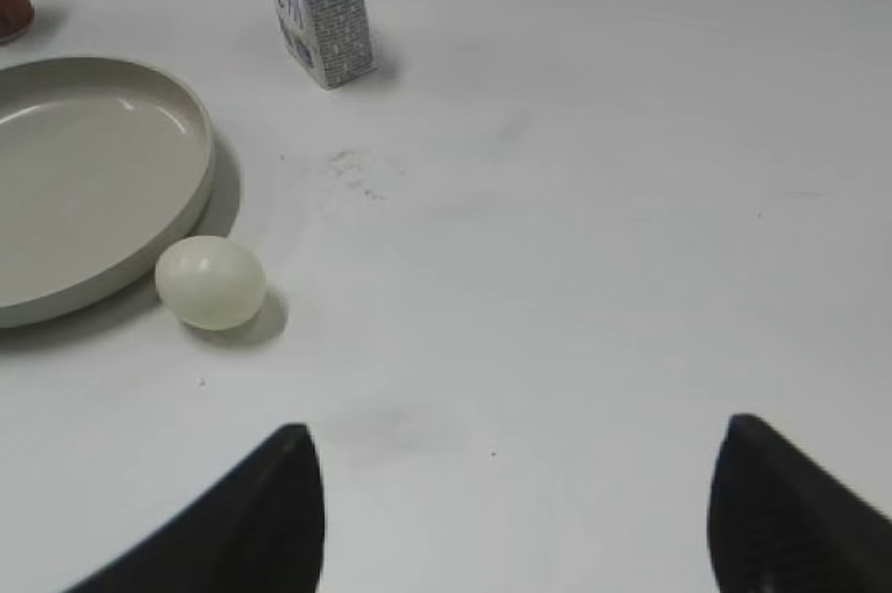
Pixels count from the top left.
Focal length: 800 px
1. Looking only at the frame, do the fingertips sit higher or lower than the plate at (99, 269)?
lower
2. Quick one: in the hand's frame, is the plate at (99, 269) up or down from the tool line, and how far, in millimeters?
down 75 mm
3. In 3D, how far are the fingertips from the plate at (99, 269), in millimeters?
368 mm
